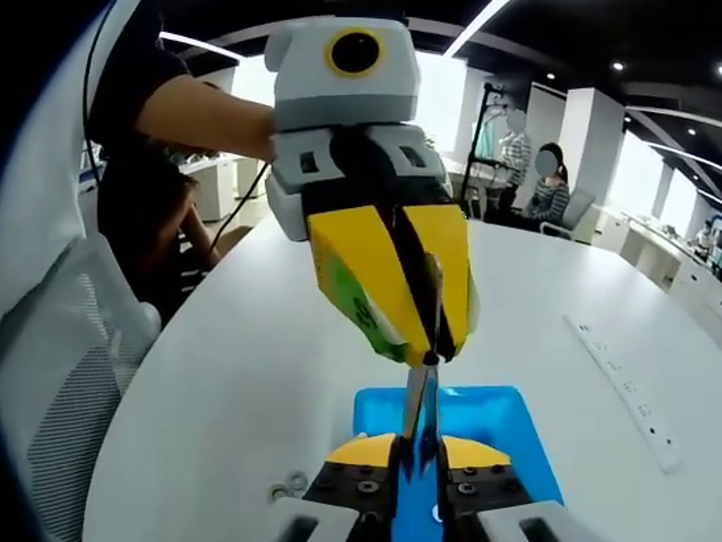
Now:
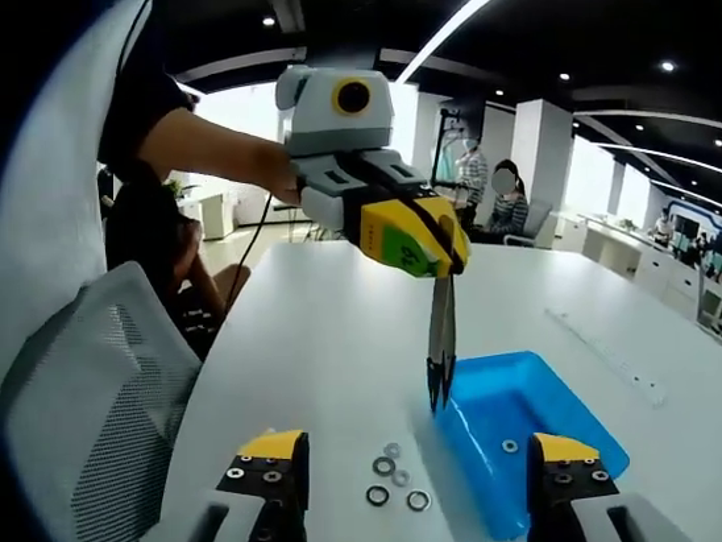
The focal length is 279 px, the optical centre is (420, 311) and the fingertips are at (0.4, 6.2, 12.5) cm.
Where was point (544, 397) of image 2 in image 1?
[518, 453]
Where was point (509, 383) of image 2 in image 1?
[479, 422]
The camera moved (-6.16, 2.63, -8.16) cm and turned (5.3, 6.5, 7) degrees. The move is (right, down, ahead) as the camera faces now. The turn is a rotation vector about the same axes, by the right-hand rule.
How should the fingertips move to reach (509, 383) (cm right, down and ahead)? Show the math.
Match in image 1: (479, 422)
Lens distortion: small
With the camera's turn undone = (479, 422) rotated by (-5.3, -6.5, -7) degrees = (463, 444)
Shift in y = 444 - 383 = 61 px
Pixels from centre = 444 - 311 = 133 px
Depth = (focal length · move down - pixels from centre · move ahead) / shift = (279 · 2.63 - 133 · (-8.16)) / 61 = (733.77 - (-1085.28)) / 61 = 1819.05 / 61 = 29.8 cm
Right of the camera ≈ 10.0 cm
Down from the camera ≈ 8.1 cm
From the fingertips = (right, down, depth) - fingertips = (10.0, 8.1, 29.8) - (0.4, 6.2, 12.5) = (9.6, 1.9, 17.3) cm
Between the fingers? no
